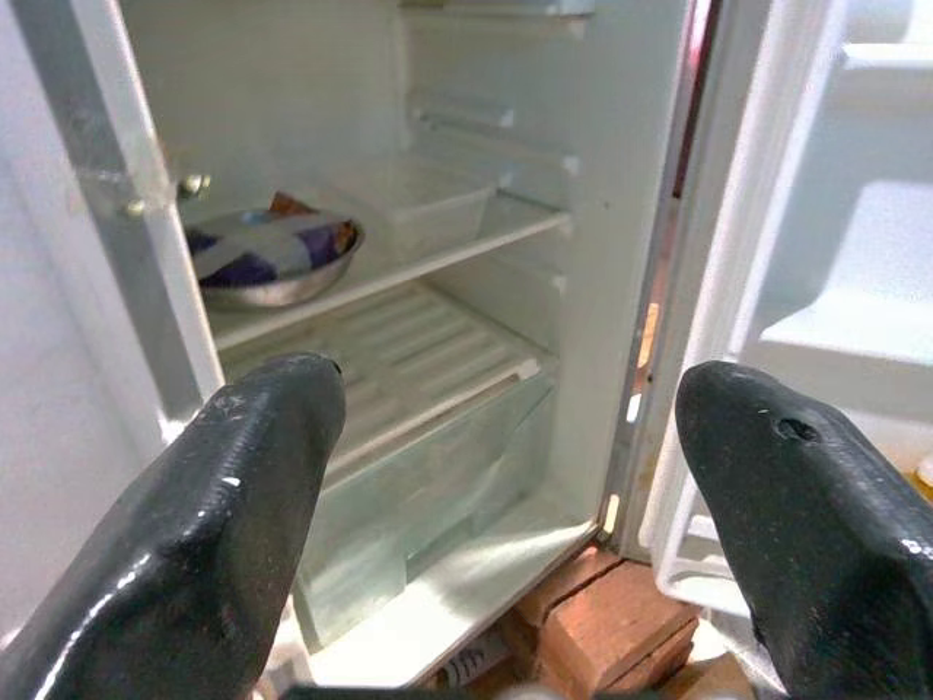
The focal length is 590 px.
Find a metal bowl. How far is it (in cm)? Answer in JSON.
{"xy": [293, 290], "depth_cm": 43.4}
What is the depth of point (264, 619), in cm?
7.2
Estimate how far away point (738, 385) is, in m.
0.09
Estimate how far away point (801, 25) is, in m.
0.36
